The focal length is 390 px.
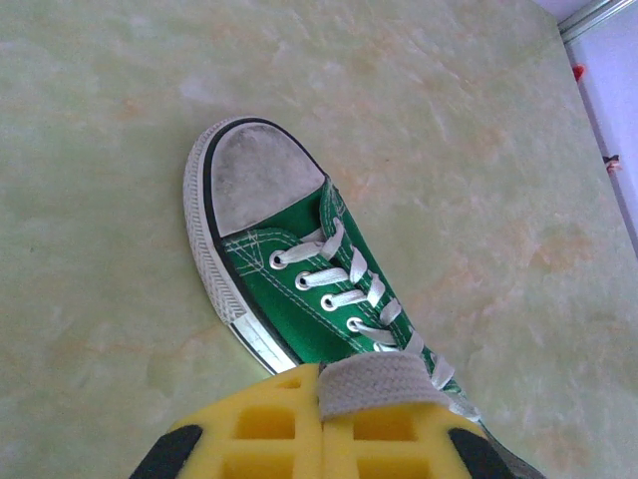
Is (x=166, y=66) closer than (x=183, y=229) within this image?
No

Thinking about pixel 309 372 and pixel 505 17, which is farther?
pixel 505 17

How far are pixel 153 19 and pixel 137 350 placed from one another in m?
0.186

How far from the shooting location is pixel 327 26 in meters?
0.313

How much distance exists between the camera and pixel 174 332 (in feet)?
0.611

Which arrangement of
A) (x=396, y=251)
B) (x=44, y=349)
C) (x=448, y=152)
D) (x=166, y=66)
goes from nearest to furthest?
(x=44, y=349) < (x=166, y=66) < (x=396, y=251) < (x=448, y=152)

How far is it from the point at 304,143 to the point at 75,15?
142 millimetres

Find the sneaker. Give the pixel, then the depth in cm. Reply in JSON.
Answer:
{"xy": [299, 289], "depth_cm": 19.6}

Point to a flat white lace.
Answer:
[384, 384]

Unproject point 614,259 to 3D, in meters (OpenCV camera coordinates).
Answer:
(0.390, 0.027, 0.512)

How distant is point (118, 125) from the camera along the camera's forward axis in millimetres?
198

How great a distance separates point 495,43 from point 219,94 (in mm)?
412

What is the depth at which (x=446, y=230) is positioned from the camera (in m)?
0.326

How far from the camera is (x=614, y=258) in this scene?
0.513 metres

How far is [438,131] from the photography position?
36.0cm

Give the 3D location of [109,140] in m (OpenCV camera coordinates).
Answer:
(-0.104, -0.049, 0.193)

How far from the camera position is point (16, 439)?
14.5 centimetres

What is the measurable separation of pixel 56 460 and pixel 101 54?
190mm

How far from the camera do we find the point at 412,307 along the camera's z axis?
27.9 centimetres
